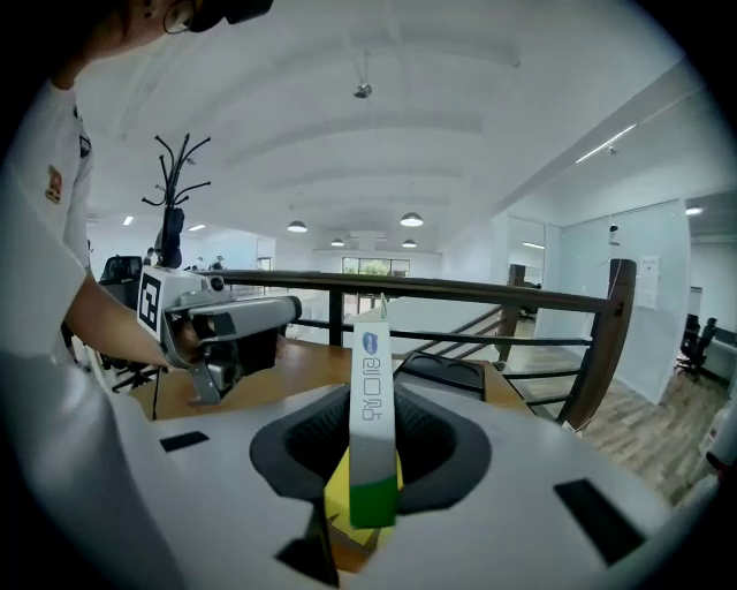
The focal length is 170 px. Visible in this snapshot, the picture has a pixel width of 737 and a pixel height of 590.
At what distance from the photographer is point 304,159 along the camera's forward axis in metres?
3.398

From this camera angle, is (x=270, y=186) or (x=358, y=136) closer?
(x=358, y=136)

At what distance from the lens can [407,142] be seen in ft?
9.427

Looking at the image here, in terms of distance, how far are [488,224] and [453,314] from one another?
2.274 meters

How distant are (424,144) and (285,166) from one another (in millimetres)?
3394

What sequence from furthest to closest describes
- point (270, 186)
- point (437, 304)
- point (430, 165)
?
point (270, 186) → point (430, 165) → point (437, 304)

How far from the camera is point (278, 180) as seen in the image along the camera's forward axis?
404.6 cm

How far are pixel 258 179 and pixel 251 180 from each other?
0.238 meters

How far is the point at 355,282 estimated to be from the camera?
28.06 inches

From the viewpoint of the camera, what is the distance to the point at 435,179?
153.81 inches

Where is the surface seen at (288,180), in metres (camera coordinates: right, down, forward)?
(-2.366, -3.358, 4.113)

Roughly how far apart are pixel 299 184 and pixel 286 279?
5.115 metres

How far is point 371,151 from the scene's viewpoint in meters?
3.212

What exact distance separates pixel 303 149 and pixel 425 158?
2.779 meters

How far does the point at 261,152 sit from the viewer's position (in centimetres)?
295.8

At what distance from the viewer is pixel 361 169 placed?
3.829m

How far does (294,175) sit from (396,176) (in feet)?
9.114

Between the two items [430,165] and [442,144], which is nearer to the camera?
[442,144]

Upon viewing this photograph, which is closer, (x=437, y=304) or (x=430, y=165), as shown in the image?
(x=437, y=304)

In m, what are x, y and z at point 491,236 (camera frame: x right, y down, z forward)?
(2.464, -1.275, 3.076)

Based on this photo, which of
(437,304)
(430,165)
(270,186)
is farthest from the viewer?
(270,186)

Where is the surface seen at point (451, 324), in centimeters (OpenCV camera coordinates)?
(117.9, 38.2, 241.4)

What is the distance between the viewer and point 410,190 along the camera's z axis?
4.537 meters
